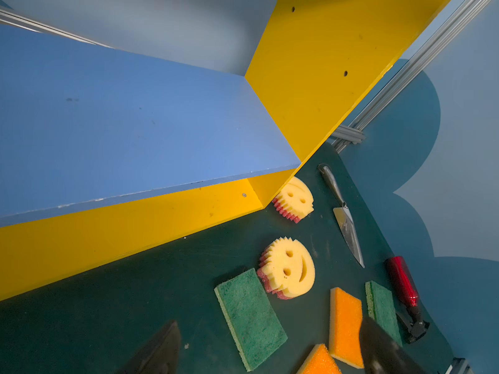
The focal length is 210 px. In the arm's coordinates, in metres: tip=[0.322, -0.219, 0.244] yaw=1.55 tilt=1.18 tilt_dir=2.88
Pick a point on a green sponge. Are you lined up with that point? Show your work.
Green sponge: pixel (258, 333)
Where the gripper would land, going straight down: (169, 363)
Gap right in the picture ≈ 0.108 m
Gap up in the picture ≈ 0.035 m
Picture right, in the arm's axes = (cos(yaw), sin(yaw)) = (cos(1.55), sin(1.55)) = (0.021, 1.000)
Picture up, in the arm's axes = (-sin(yaw), cos(yaw)) = (-1.000, 0.021)
Move = gap right * picture right + gap up * picture up = 0.108 * (0.021, 1.000) + 0.035 * (-1.000, 0.021) = (-0.033, 0.109) m
Goal = tip + move = (0.322, -0.219) + (-0.033, 0.109) = (0.289, -0.110) m
Length of the move = sqrt((-0.033)^2 + 0.109^2) = 0.114 m
Lined up (within 0.02 m)? 0.114 >= 0.02, so no
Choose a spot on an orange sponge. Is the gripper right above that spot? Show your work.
Orange sponge: pixel (324, 361)
Where the gripper would land, going straight down: (169, 363)
Gap right in the picture ≈ 0.232 m
Gap up in the picture ≈ 0.005 m
Picture right, in the arm's axes = (cos(yaw), sin(yaw)) = (cos(1.55), sin(1.55)) = (0.021, 1.000)
Picture up, in the arm's axes = (-sin(yaw), cos(yaw)) = (-1.000, 0.021)
Move = gap right * picture right + gap up * picture up = 0.232 * (0.021, 1.000) + 0.005 * (-1.000, 0.021) = (0.000, 0.232) m
Goal = tip + move = (0.322, -0.219) + (0.000, 0.232) = (0.322, 0.013) m
Length of the move = sqrt(0.000^2 + 0.232^2) = 0.232 m
Lined up (within 0.02 m)? 0.232 >= 0.02, so no
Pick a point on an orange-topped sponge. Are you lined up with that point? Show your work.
Orange-topped sponge: pixel (345, 305)
Where the gripper would land, going straight down: (169, 363)
Gap right in the picture ≈ 0.303 m
Gap up in the picture ≈ 0.091 m
Picture right, in the arm's axes = (cos(yaw), sin(yaw)) = (cos(1.55), sin(1.55)) = (0.021, 1.000)
Picture up, in the arm's axes = (-sin(yaw), cos(yaw)) = (-1.000, 0.021)
Move = gap right * picture right + gap up * picture up = 0.303 * (0.021, 1.000) + 0.091 * (-1.000, 0.021) = (-0.085, 0.305) m
Goal = tip + move = (0.322, -0.219) + (-0.085, 0.305) = (0.237, 0.086) m
Length of the move = sqrt((-0.085)^2 + 0.305^2) = 0.317 m
Lined up (within 0.02 m)? 0.317 >= 0.02, so no
